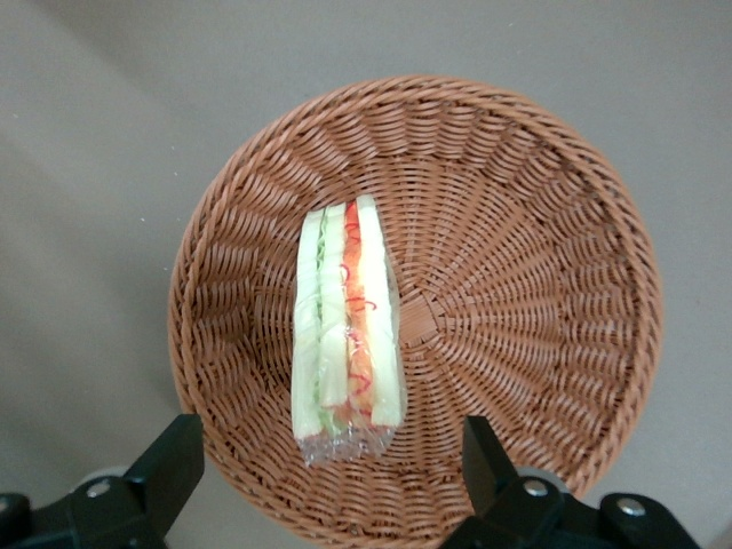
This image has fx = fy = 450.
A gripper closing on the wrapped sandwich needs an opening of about 51 millimeters.
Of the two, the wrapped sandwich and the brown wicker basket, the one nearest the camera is the wrapped sandwich.
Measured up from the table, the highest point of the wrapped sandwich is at 128 millimeters.
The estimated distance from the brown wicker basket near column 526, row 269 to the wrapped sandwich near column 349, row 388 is 165 millimeters.
